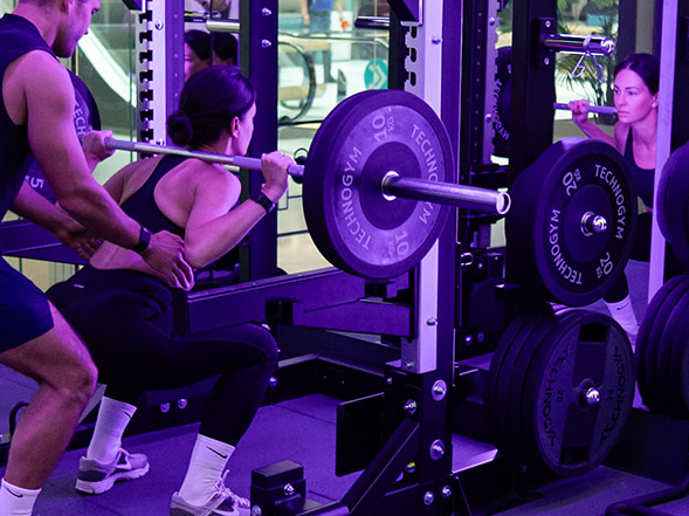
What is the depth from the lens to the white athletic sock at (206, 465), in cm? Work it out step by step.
Opposite edges: (217, 439), (192, 506)
Real span parallel to the image plane ≈ 18.2 cm
Span in pixels = √((217 - 192)² + (506 - 439)²) = 72 px
Focal length ≈ 1360 px
Depth = focal length · real span / span in pixels = 1360 · 18.2 / 72 = 343.8 cm
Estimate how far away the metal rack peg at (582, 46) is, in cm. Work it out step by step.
Opposite edges: (540, 41), (615, 45)
Real span parallel to the image plane ≈ 20.1 cm
Span in pixels = √((615 - 540)² + (45 - 41)²) = 75 px
Depth = focal length · real span / span in pixels = 1360 · 20.1 / 75 = 364.5 cm
